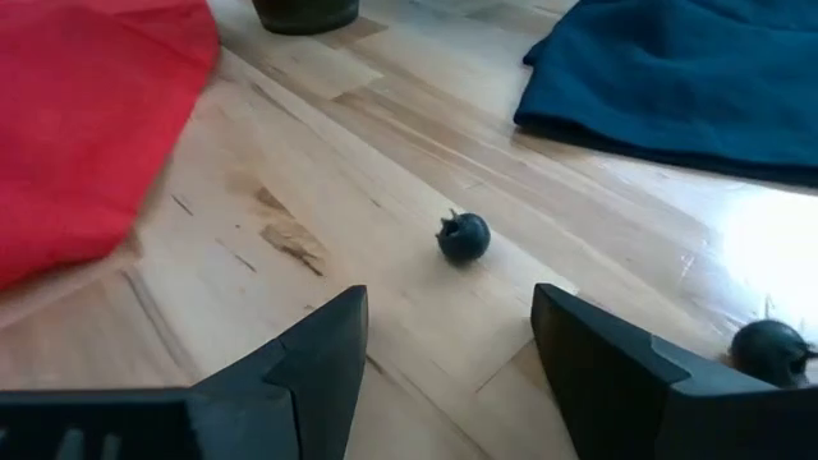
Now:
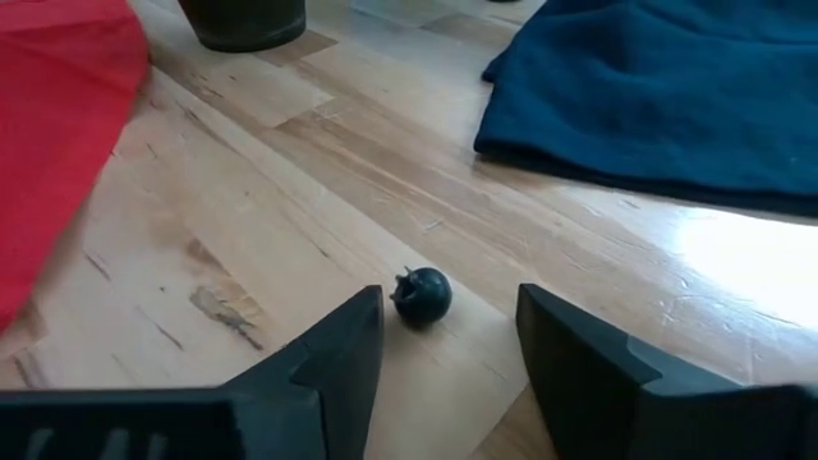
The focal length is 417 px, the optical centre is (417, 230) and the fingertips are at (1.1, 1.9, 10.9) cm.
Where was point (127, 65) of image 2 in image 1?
[201, 44]
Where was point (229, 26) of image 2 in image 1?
[288, 11]
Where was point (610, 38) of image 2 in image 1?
[650, 27]
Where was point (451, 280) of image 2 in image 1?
[489, 226]
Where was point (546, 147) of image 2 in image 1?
[582, 122]
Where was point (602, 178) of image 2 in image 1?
[634, 150]
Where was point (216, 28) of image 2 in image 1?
[277, 13]
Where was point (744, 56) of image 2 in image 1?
[788, 45]
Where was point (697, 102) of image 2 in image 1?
[734, 86]
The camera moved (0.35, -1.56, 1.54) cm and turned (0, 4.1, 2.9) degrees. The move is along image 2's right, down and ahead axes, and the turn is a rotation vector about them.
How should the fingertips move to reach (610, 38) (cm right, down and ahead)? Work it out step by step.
Match in image 1: (650, 27)
Lens distortion: small, but the point shifts too little to triangulate reliably
Depth by eye ≈ 19.8 cm
Right of the camera ≈ 9.3 cm
Down from the camera ≈ -9.2 cm
From the fingertips = (right, down, depth) - fingertips = (9.3, -9.2, 19.8) - (1.1, 1.9, 10.9) = (8.2, -11.1, 8.9) cm
Between the fingers? no
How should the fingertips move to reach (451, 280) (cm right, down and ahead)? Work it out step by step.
Match in image 1: (489, 226)
Lens distortion: small
Without the rotation = (489, 226) rotated by (0, -4.1, -2.9) degrees = (458, 223)
Shift in y = 223 - 280 = -57 px
Pixels from centre = 223 - 230 = -7 px
Depth = (focal length * move down - pixels from centre * move ahead) / shift = (417 * (-1.56) - (-7) * 1.54) / (-57) = (-650.52 - (-10.78)) / (-57) = -639.74 / (-57) = 11.2 cm
Right of the camera = (x - centre x) * depth / focal length = (451 - 417) * 11.2 / 417 = 0.9 cm
Down from the camera = (y - centre y) * depth / focal length = (280 - 230) * 11.2 / 417 = 1.3 cm
From the fingertips = (right, down, depth) - fingertips = (0.9, 1.3, 11.2) - (1.1, 1.9, 10.9) = (-0.2, -0.6, 0.3) cm
Between the fingers? yes
